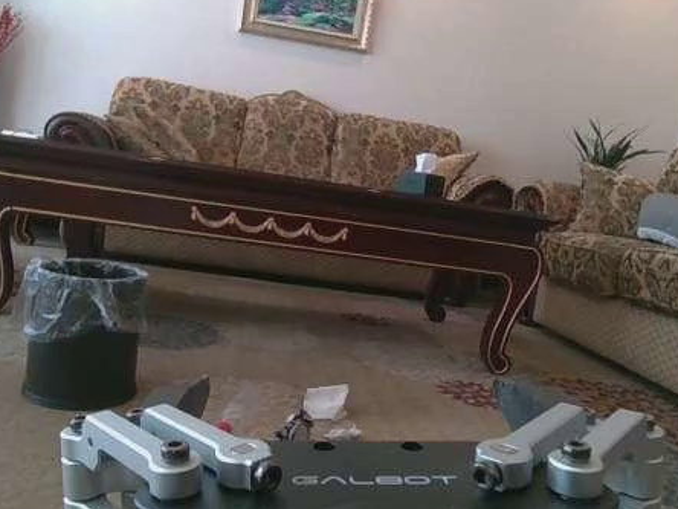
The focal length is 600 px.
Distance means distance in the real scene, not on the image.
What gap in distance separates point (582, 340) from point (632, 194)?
724mm

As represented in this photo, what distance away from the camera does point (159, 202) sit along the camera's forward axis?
1.678m

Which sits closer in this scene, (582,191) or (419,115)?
(582,191)

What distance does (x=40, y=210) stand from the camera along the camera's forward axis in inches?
61.77

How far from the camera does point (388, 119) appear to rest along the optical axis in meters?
3.545

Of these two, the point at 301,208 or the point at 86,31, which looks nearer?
the point at 301,208

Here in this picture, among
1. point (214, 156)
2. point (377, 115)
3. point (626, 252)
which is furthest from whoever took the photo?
point (377, 115)

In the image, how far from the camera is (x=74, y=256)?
91.98 inches

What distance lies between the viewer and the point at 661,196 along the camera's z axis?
8.032 ft

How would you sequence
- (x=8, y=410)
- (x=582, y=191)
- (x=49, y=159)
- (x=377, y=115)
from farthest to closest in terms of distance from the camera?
(x=377, y=115) > (x=582, y=191) > (x=49, y=159) > (x=8, y=410)

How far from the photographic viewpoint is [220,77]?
11.961 ft

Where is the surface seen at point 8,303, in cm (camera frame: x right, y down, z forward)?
(-100.6, 14.9, 178.6)

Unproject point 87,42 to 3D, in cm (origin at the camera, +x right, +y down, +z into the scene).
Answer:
(-150.5, -127.4, 352.1)

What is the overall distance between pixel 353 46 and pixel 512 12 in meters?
1.049

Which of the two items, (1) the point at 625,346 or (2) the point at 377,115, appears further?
(2) the point at 377,115

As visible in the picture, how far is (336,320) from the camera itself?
2.278 m

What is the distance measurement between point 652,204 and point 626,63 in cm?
191.4

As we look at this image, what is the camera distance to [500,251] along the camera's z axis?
1818mm

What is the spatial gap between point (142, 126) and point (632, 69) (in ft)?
10.294

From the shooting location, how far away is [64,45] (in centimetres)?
350.7

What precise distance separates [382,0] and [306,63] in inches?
24.22

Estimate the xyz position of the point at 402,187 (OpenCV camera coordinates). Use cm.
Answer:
(21.8, -23.3, 207.3)

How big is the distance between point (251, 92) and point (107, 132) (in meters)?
1.138
